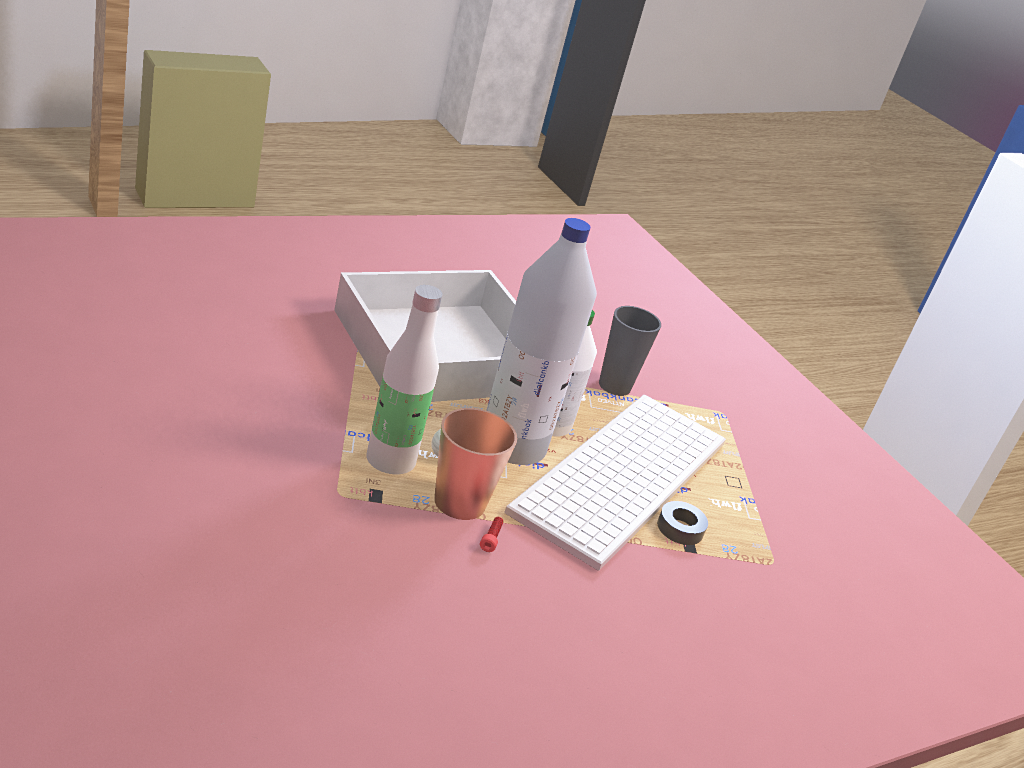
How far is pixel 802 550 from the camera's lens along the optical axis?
1411mm

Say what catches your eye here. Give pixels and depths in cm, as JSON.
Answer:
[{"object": "bolt", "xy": [492, 535], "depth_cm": 126.8}]

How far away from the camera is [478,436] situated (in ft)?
4.343

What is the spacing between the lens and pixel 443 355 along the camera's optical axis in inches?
62.25

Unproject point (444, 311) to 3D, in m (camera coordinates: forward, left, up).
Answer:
(1.682, 0.099, 0.106)

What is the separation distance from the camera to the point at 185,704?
1.012 metres

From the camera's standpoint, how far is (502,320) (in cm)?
166.2

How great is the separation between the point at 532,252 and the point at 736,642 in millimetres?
864

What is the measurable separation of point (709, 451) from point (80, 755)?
2.846ft

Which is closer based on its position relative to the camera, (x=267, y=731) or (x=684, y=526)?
(x=267, y=731)

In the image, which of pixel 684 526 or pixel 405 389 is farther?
pixel 684 526

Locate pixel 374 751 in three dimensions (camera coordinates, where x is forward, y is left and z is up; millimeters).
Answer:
(1017, 121, -325)

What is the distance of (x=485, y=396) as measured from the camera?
152.3 cm

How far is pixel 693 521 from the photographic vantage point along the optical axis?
1.391m

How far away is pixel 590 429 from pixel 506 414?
0.578ft

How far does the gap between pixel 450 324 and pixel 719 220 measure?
9.430ft

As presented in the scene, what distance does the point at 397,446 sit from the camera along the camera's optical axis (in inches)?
52.08
